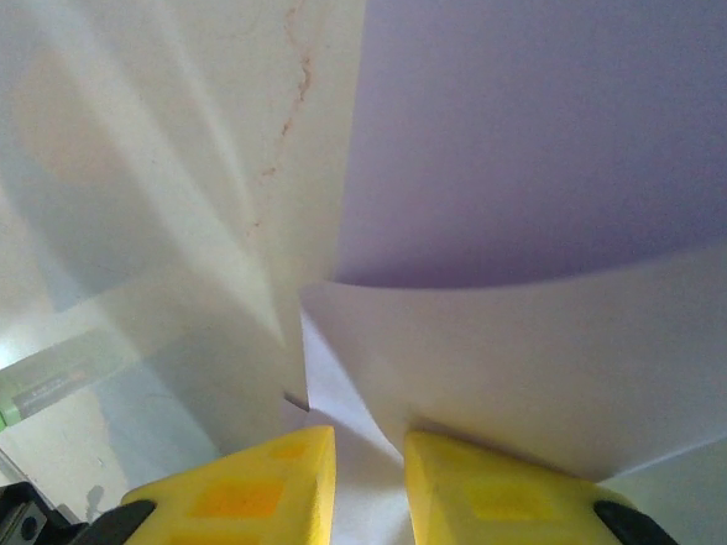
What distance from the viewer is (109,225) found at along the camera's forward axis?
136mm

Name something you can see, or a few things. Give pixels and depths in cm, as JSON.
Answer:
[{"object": "paper", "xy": [560, 141], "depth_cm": 5.5}]

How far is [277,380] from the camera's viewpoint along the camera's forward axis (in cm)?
11.4

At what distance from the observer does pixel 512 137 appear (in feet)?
0.190

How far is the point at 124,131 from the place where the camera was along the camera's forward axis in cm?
11.2

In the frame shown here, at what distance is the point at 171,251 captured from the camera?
120 mm

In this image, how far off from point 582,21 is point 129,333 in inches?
6.13

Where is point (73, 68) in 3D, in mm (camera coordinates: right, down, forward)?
(-68, -48, 114)

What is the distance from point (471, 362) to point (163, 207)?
3.14 inches

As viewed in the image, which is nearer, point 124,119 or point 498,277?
point 498,277

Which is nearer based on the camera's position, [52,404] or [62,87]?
[62,87]

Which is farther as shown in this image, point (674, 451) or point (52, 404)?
point (52, 404)

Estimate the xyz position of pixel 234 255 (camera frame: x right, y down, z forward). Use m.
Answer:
(-0.027, -0.004, 0.104)

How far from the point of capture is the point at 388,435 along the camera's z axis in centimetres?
9.5

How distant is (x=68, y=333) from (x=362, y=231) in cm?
17.7

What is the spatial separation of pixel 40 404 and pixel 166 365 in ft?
0.707

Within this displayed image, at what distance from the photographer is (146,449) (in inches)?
7.89

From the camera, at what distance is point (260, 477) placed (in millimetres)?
71
